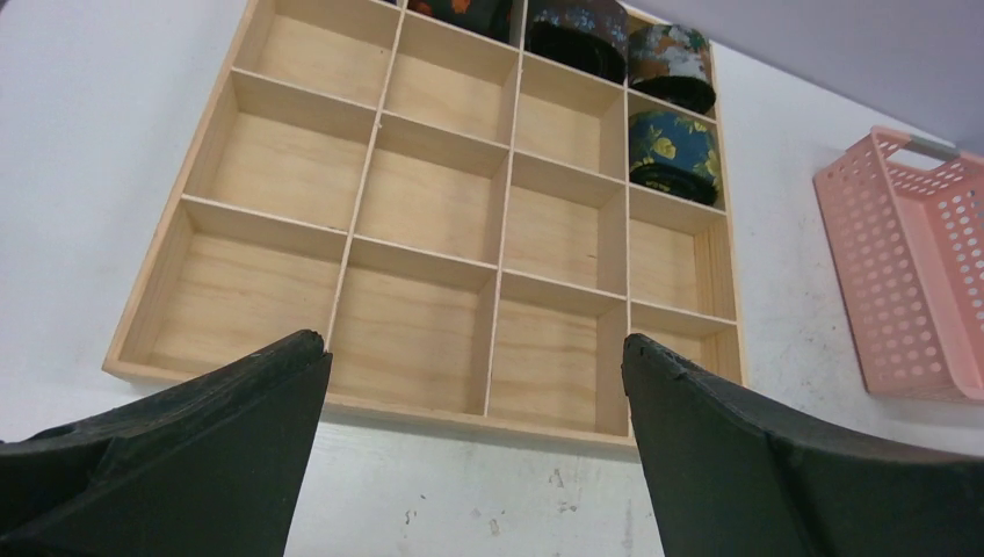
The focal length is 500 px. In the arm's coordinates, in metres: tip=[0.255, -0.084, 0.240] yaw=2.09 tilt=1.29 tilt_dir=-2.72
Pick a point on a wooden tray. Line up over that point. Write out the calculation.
Wooden tray: at (407, 214)
Going straight down, the gripper lands at: (376, 425)
Error right in the picture: about 0.009 m
Error up in the picture: about 0.170 m
Picture right, in the arm's axes = (cos(yaw), sin(yaw)) = (cos(2.09), sin(2.09)) = (-0.496, 0.868)
Picture up, in the arm's axes = (-sin(yaw), cos(yaw)) = (-0.868, -0.496)
Move = error right * picture right + error up * picture up = 0.009 * (-0.496, 0.868) + 0.170 * (-0.868, -0.496) = (-0.152, -0.077) m
New position = tip + move = (0.255, -0.084) + (-0.152, -0.077) = (0.103, -0.161) m
Length of the move = sqrt((-0.152)^2 + (-0.077)^2) = 0.170 m
Lined up before moving (within 0.02 m)? 0.170 >= 0.02, so no
